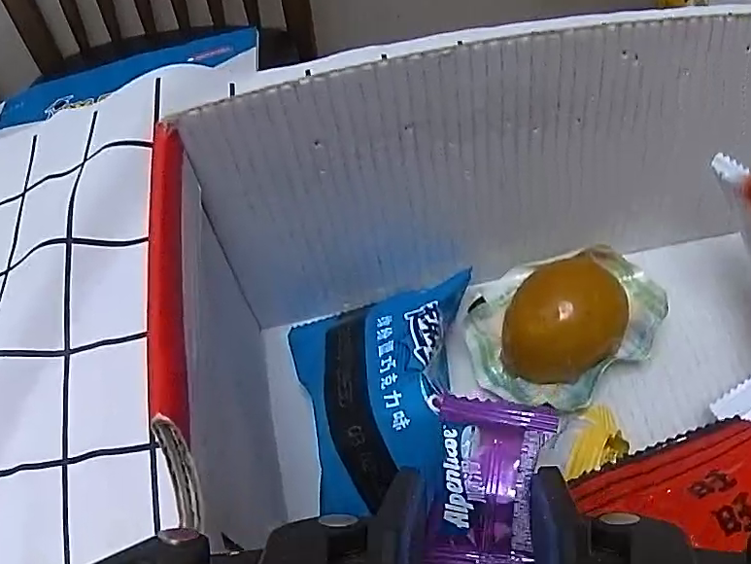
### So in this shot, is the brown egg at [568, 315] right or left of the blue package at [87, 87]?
Right

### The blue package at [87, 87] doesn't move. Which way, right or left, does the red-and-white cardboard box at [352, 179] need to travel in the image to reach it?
Left

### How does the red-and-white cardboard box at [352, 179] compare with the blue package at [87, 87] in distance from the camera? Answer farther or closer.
Closer

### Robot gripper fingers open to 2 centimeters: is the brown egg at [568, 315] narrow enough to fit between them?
No

